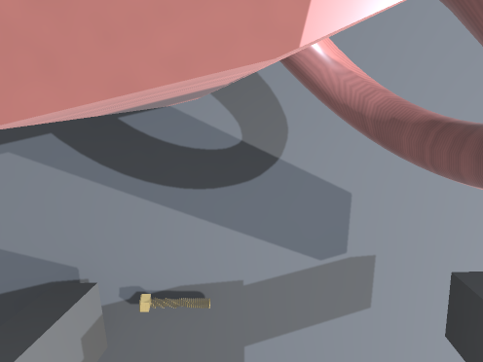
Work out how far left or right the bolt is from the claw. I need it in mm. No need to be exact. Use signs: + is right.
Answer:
-29
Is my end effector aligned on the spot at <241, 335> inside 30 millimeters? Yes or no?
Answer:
yes
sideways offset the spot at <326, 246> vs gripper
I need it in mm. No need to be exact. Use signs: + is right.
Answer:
15
